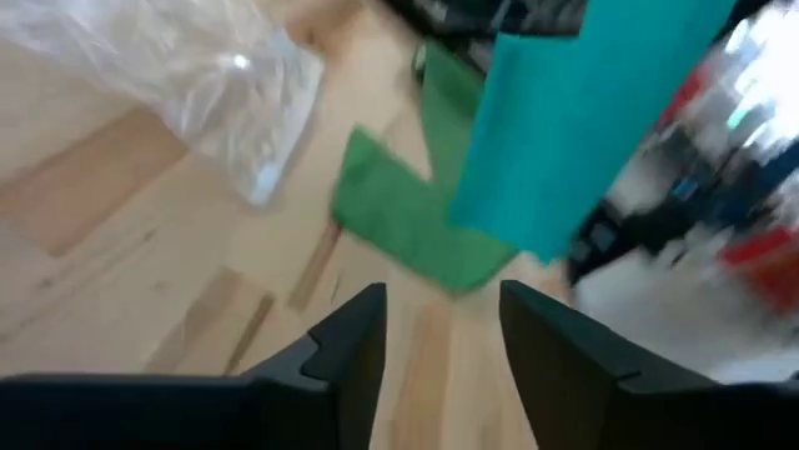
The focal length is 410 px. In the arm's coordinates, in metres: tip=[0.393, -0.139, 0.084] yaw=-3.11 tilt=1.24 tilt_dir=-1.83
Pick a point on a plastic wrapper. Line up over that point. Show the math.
Plastic wrapper: pixel (192, 55)
Spot straight below the gripper: (276, 404)
Error right in the picture ≈ -0.098 m
Error up in the picture ≈ 0.165 m
Picture right, in the arm's axes = (cos(yaw), sin(yaw)) = (cos(-3.11), sin(-3.11)) = (-1.000, -0.032)
Picture up, in the arm's axes = (-sin(yaw), cos(yaw)) = (0.032, -1.000)
Move = error right · picture right + error up · picture up = -0.098 · (-1.000, -0.032) + 0.165 · (0.032, -1.000) = (0.103, -0.162) m
Target = tip + move = (0.393, -0.139) + (0.103, -0.162) = (0.496, -0.301) m
Length of the move = √(0.103² + (-0.162)²) = 0.192 m
Already lined up (within 0.02 m)? 0.192 ≥ 0.02, so no
